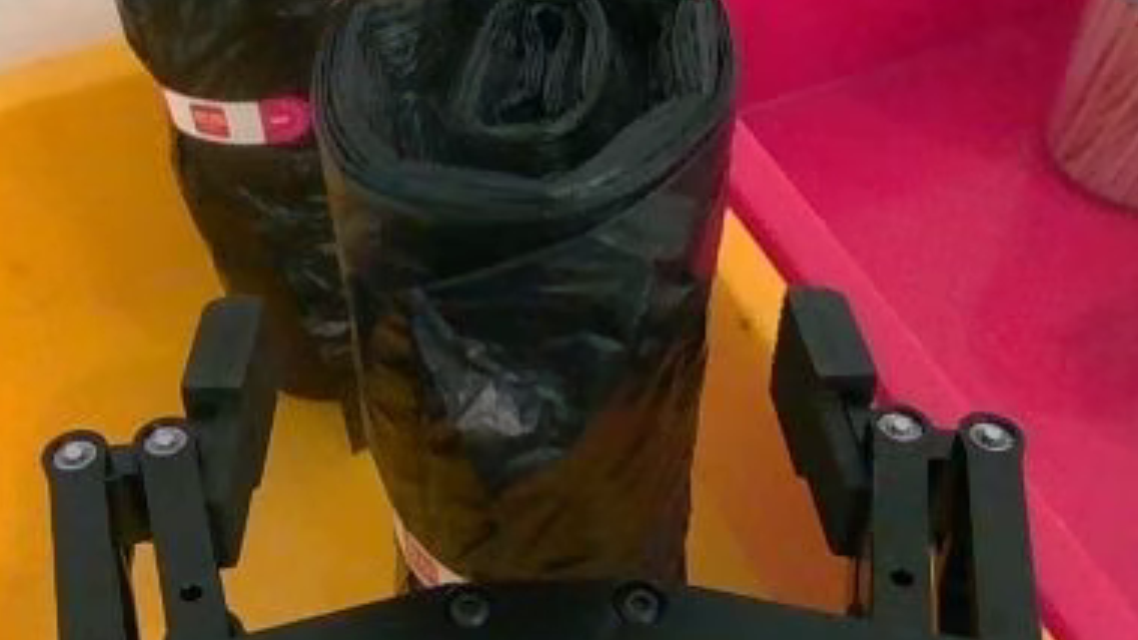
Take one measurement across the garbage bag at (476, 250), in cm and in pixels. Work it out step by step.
Real size ≈ 3.6 cm
Endpoints: (340, 250), (716, 250)
Apparent size = 716 − 340 = 376 px
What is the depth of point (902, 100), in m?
0.348
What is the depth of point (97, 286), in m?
0.313
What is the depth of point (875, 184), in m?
0.324
